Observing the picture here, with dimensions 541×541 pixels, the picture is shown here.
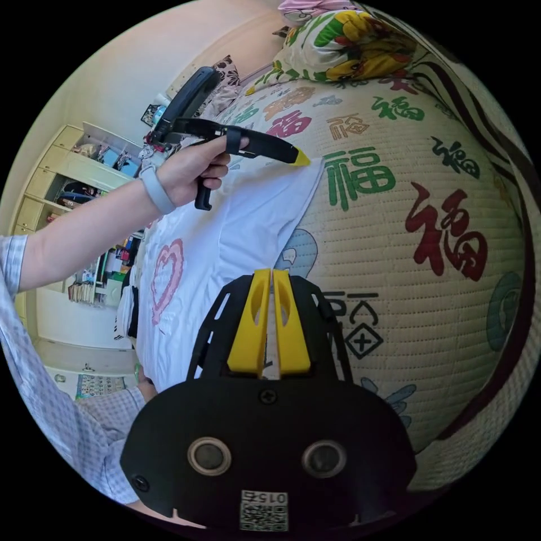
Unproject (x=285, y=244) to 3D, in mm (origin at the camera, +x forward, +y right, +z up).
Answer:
(178, 15, 35)

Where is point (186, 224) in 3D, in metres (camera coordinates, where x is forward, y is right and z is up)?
(0.334, -0.205, 0.120)

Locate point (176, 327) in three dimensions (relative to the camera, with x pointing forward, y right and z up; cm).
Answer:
(27.9, -19.6, -10.7)

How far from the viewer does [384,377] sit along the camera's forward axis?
0.330 feet

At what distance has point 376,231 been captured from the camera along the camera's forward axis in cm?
13.0

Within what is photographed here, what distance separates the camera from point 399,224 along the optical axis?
4.64 inches

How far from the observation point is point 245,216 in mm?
221

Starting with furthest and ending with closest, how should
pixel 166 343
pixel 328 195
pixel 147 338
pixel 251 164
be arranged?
pixel 147 338, pixel 166 343, pixel 251 164, pixel 328 195

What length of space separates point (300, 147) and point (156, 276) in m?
0.475

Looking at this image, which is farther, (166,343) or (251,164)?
(166,343)

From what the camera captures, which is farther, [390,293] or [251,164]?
[251,164]

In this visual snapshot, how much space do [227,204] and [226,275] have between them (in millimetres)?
130

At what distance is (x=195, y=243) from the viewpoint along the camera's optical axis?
0.936 feet

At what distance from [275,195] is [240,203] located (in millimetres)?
66

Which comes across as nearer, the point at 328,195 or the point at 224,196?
the point at 328,195

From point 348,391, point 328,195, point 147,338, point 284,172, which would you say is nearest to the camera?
point 348,391

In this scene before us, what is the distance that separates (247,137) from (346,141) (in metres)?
0.136

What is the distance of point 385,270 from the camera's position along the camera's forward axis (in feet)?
0.396

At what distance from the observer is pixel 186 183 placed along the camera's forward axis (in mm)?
153

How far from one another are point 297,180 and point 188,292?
257mm

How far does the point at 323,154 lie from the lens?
17.4 cm

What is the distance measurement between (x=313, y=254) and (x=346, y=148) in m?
0.157

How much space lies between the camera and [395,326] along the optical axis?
0.351 ft
